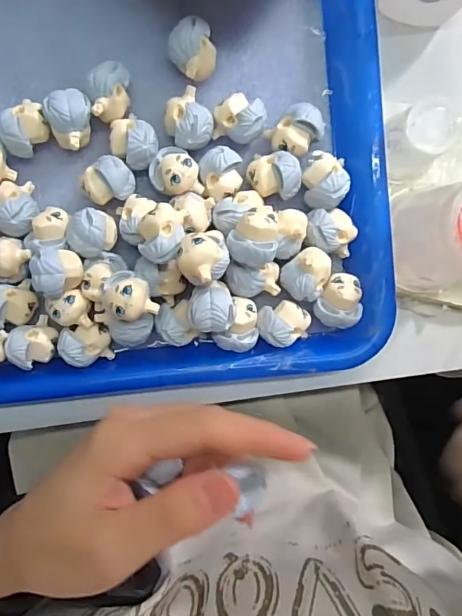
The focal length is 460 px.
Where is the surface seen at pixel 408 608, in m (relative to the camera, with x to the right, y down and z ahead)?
(0.074, 0.129, 0.202)

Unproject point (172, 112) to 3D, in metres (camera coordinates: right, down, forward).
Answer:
(-0.031, -0.100, 0.233)

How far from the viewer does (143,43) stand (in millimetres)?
250

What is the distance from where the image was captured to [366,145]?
243 mm

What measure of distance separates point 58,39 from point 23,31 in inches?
0.74

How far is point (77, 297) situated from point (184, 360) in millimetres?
66

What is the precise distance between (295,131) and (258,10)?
0.075m

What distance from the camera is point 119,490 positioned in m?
0.171

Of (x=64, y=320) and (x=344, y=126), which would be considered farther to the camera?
(x=344, y=126)

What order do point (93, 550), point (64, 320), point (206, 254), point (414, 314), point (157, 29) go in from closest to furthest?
point (93, 550) < point (206, 254) < point (64, 320) < point (157, 29) < point (414, 314)

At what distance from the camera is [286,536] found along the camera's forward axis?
0.847 ft

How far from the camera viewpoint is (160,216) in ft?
0.695

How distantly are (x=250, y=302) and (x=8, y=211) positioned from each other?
132 millimetres

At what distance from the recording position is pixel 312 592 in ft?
0.692

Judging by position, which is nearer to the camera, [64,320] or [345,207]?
[64,320]

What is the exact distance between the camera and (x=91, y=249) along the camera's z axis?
0.224m

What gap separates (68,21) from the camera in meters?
0.244

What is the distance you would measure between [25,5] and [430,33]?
0.736 feet

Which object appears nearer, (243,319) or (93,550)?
(93,550)

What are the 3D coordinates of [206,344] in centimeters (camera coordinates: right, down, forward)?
(-1.5, 2.0, 25.5)

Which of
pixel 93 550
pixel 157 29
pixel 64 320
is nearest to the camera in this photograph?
pixel 93 550

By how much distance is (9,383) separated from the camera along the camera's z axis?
0.236 m
